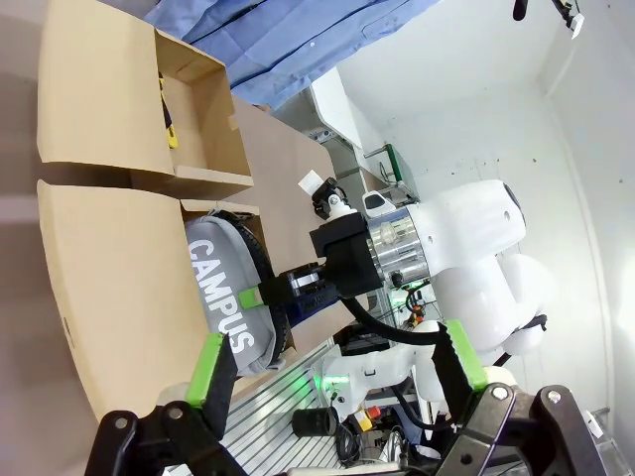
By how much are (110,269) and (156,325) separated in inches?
2.79

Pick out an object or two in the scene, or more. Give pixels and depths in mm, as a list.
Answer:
- grey zip pouch (223, 298): 439 mm

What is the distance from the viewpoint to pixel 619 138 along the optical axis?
204.5 centimetres

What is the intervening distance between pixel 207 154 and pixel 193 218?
0.21 meters

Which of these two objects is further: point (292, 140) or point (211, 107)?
point (292, 140)

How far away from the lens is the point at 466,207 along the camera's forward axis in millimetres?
364

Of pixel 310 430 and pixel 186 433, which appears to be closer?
pixel 186 433

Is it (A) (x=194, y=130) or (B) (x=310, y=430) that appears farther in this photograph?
(B) (x=310, y=430)

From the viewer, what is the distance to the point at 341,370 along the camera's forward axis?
104.5cm

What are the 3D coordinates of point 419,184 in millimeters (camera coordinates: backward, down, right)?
(-3500, -588, 1024)

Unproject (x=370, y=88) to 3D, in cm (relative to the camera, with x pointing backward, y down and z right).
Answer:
(-295.8, -136.3, 46.8)

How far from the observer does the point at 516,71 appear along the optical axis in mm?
2825

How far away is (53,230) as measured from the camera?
0.748 ft

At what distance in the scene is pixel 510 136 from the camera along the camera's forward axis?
3.12m

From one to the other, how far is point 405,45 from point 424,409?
100.78 inches

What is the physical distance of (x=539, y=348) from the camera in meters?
2.85

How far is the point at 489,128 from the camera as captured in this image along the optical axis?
320.7cm

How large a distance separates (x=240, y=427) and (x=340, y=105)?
4.967 ft
